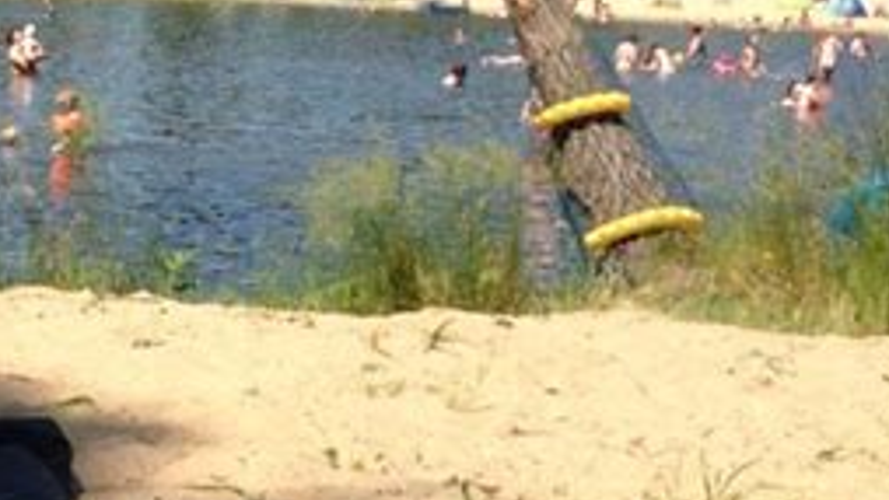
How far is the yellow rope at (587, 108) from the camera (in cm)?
770.3
